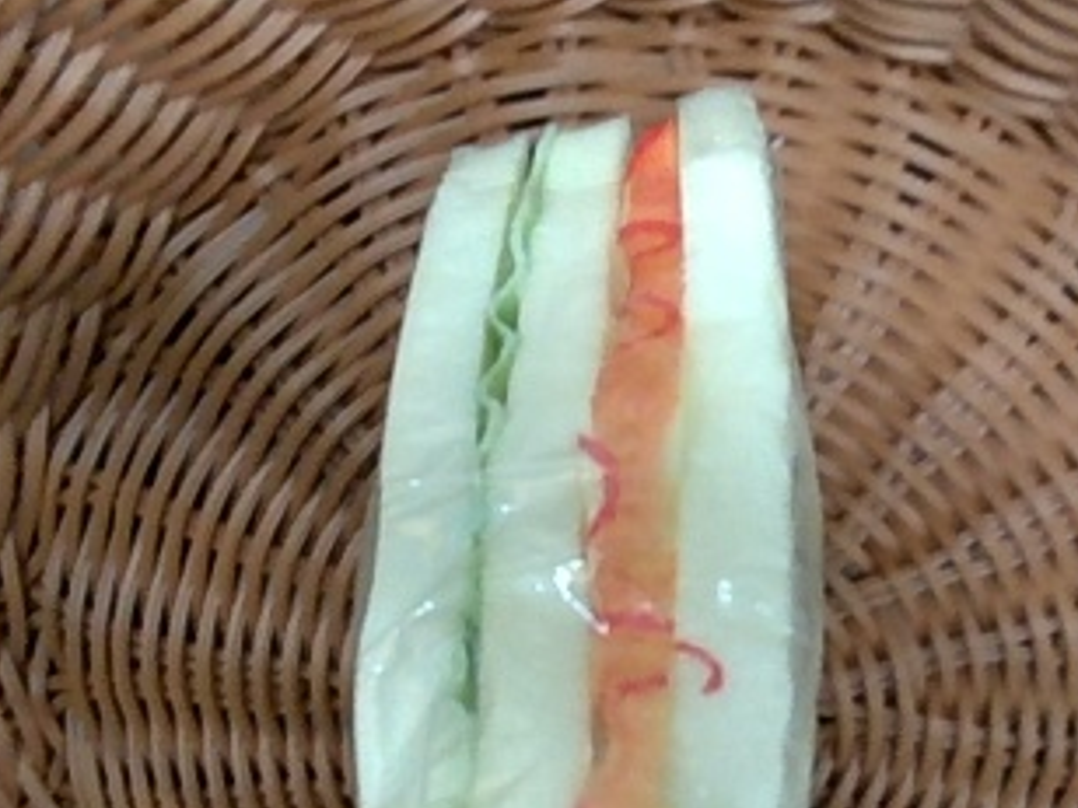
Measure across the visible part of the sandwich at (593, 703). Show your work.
Actual span ≈ 5.0 cm
Opposite edges: (355, 703), (810, 703)
Span in the image = 810 - 355 = 455 px
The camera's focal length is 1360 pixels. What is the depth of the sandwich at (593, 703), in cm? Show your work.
Depth = focal length * actual span / span in the image = 1360 * 5.0 / 455 = 14.9 cm
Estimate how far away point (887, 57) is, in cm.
20.9
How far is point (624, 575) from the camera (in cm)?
15.2
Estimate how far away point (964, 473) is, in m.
0.221
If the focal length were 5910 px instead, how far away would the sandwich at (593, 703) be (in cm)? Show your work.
Depth = focal length * actual span / span in the image = 5910 * 5.0 / 455 = 64.9 cm
